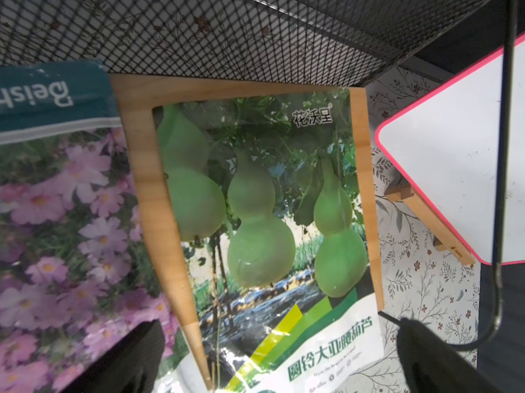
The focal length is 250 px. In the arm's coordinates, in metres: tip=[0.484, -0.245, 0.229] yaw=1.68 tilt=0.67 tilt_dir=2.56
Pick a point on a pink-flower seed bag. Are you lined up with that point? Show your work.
Pink-flower seed bag: pixel (36, 239)
Going straight down, the gripper lands at: (239, 293)
Offset right in the picture ~ -0.081 m
Offset up in the picture ~ 0.034 m
Picture right, in the arm's axes = (cos(yaw), sin(yaw)) = (cos(1.68), sin(1.68)) = (-0.109, 0.994)
Picture up, in the arm's axes = (-sin(yaw), cos(yaw)) = (-0.994, -0.109)
Move = offset right * picture right + offset up * picture up = -0.081 * (-0.109, 0.994) + 0.034 * (-0.994, -0.109) = (-0.025, -0.084) m
Target = tip + move = (0.484, -0.245) + (-0.025, -0.084) = (0.459, -0.329) m
Distance to move = sqrt((-0.025)**2 + (-0.084)**2) = 0.088 m
Lined up (within 0.02 m)? 0.088 >= 0.02, so no
